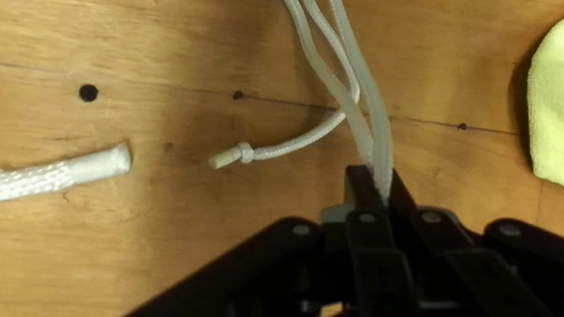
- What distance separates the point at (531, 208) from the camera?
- 319 millimeters
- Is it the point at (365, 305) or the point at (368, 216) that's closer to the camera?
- the point at (365, 305)
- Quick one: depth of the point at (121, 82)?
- 247 millimeters
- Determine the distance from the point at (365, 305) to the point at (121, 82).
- 200 millimeters
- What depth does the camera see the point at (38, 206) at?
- 247 millimeters
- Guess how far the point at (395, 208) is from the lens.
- 141 millimeters
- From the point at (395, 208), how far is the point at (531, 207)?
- 223 millimeters
